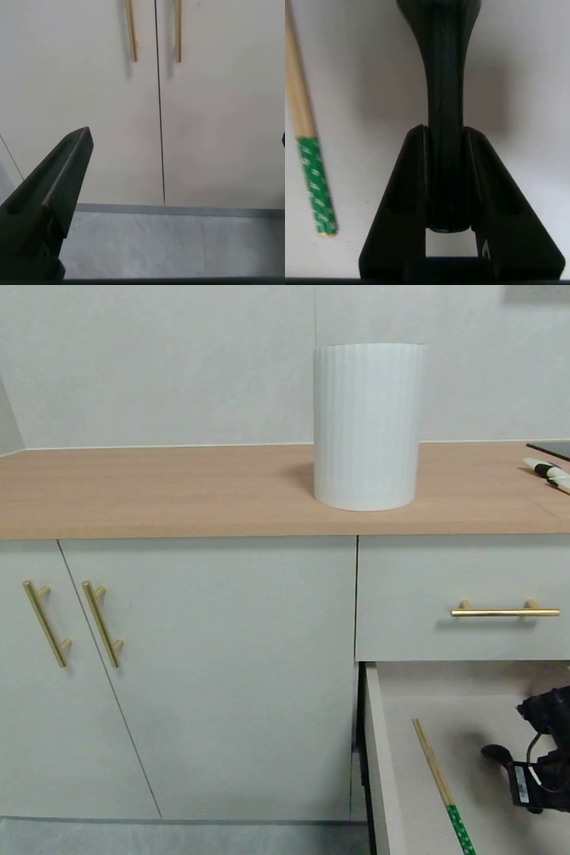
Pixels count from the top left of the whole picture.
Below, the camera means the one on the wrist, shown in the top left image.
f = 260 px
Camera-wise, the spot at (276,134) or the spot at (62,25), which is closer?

the spot at (62,25)

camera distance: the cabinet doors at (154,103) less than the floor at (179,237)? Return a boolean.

true

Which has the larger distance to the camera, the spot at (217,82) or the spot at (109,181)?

the spot at (109,181)

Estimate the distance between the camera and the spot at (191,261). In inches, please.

29.6 inches

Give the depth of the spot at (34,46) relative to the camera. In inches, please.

20.3 inches

